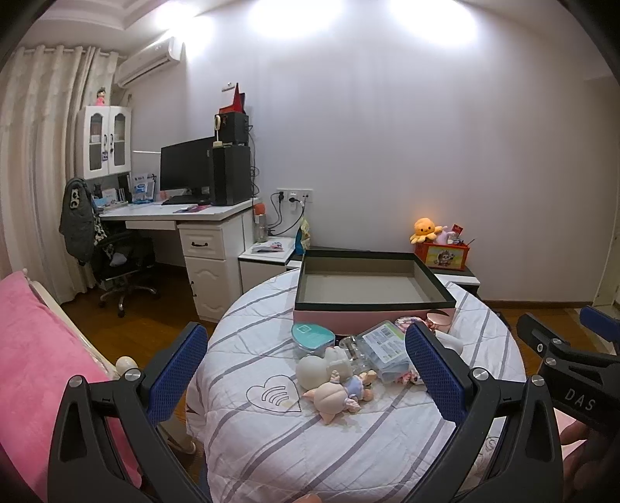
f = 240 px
What's the length of the vector from point [227, 73] to point [263, 212]?
[A] 0.72 m
[B] 1.13 m
Answer:
[B] 1.13 m
Guess how far point [499, 344] is from the lens.
[A] 0.29 m
[B] 0.14 m
[C] 0.43 m
[D] 0.20 m
Answer:
[A] 0.29 m
What distance is there between point [380, 300] and point [499, 344]?
[A] 0.14 m
[B] 0.93 m
[C] 0.26 m
[D] 0.49 m
Answer:
[C] 0.26 m
